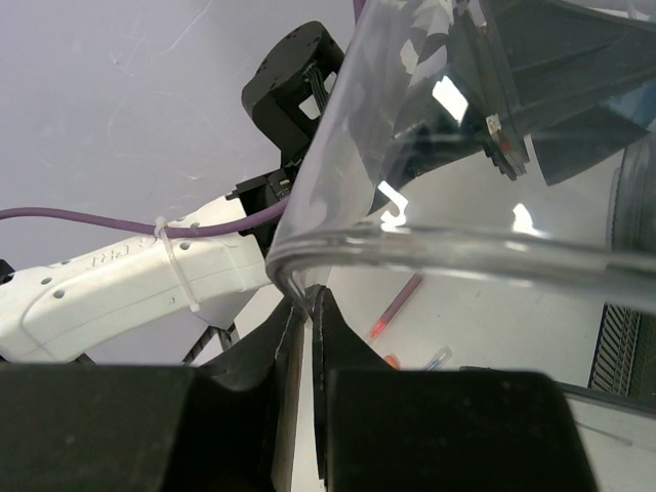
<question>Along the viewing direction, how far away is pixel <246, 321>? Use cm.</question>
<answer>~72.6 centimeters</answer>
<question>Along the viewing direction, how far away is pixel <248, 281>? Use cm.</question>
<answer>~29.7 centimeters</answer>
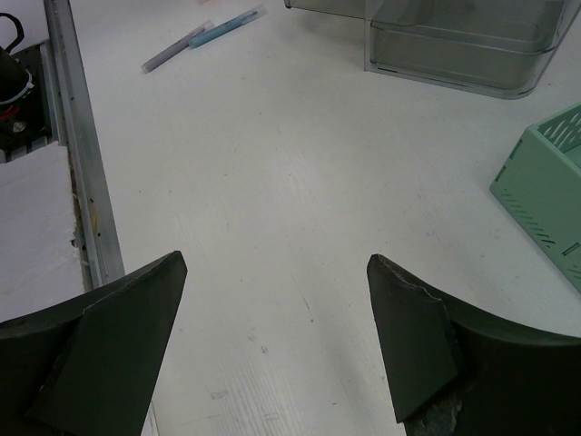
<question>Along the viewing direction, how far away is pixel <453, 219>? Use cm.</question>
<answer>~32.5 centimeters</answer>
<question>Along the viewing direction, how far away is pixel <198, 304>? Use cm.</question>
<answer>~33.3 centimeters</answer>
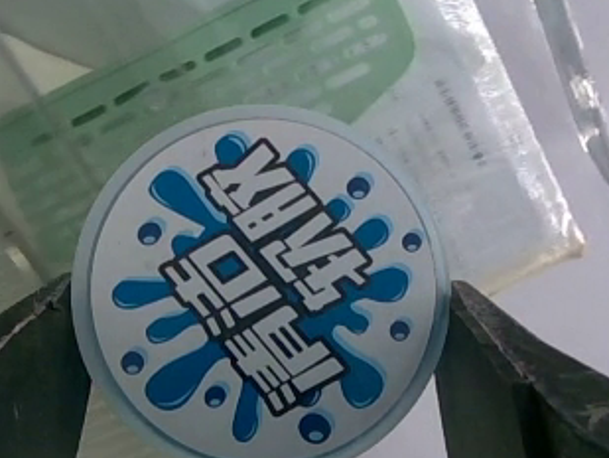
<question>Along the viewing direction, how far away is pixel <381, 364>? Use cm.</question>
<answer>~13.0 centimeters</answer>
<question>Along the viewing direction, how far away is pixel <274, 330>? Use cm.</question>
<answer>~12.9 centimeters</answer>
